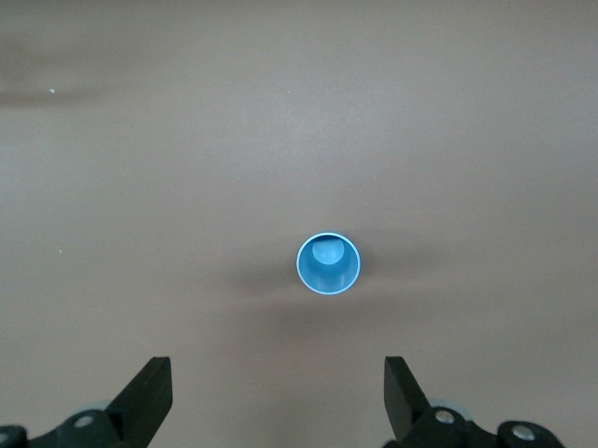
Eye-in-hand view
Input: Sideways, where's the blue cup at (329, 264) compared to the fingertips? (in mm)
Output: right 51 millimetres
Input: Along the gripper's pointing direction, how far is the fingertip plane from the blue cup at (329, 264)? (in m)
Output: ~0.383 metres
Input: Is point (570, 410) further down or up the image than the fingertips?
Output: down
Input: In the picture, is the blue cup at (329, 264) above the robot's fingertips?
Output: yes
